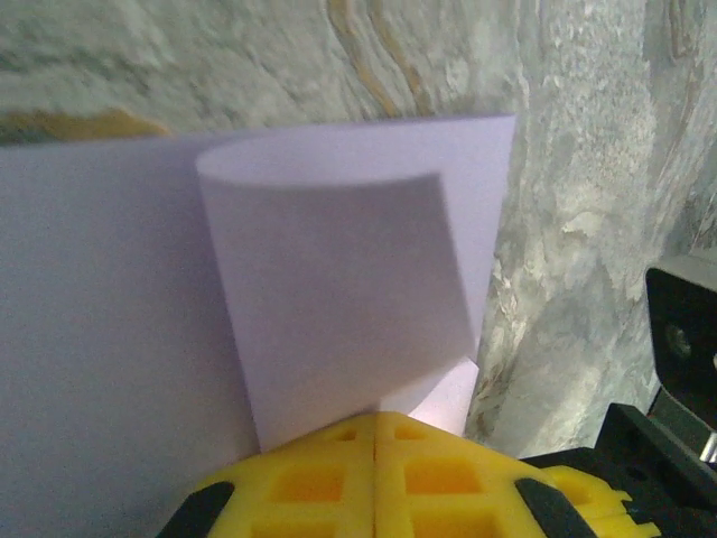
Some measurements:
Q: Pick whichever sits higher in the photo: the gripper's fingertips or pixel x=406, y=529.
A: the gripper's fingertips
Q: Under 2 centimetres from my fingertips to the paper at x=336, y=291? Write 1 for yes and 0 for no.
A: 0
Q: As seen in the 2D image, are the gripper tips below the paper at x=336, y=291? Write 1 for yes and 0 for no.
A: 1
